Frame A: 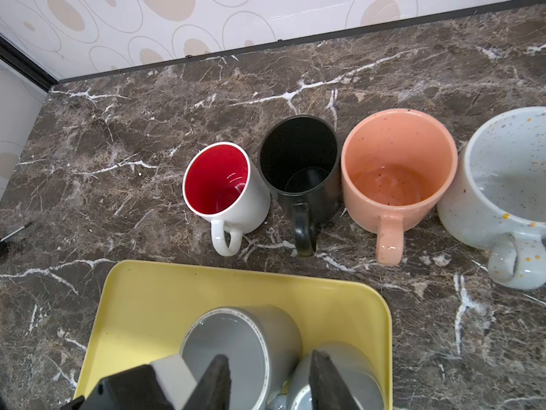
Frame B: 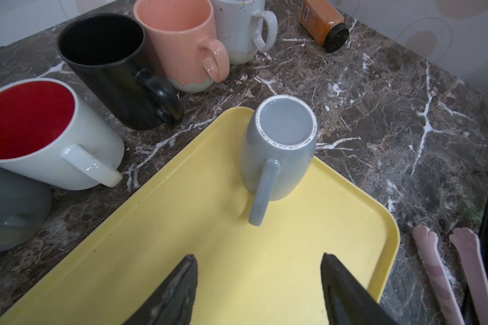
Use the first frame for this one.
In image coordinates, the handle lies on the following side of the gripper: right.
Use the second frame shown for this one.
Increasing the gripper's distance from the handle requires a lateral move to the right.
